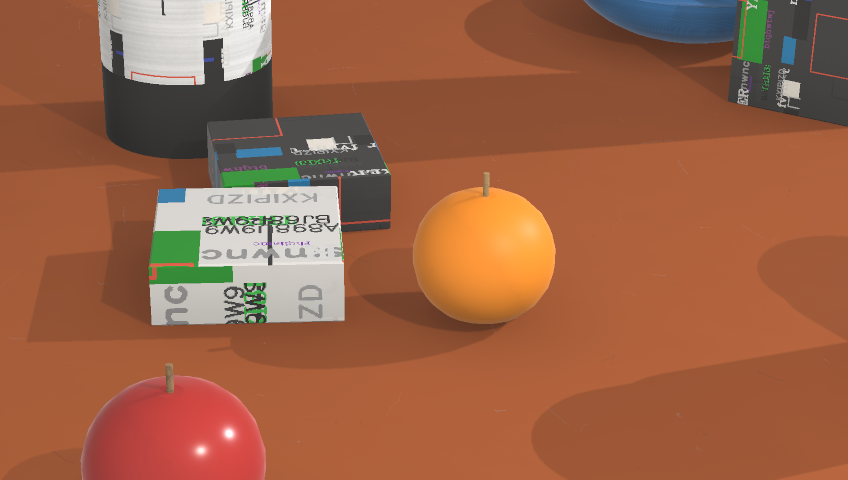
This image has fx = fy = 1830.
Q1. Less than 10 inches from the camera: is that where the box at <247, 256> is? Yes or no?
A1. No

Q2. What depth would a depth sensor at the camera report for the spot at <724, 85>? Answer in inches. No need to be exact.
A2. 41 inches

Q3. Give the 3D distance separating the spot at <722, 121> and the box at <247, 256>. Answer in inches. No need to be exact.
A3. 13 inches

Q4. What's the distance to the spot at <193, 9> from the camera position? Answer in inches. No need to be exact.
A4. 35 inches

Q5. farther from camera: the spot at <112, 370> or the spot at <722, 121>?
A5. The spot at <722, 121>

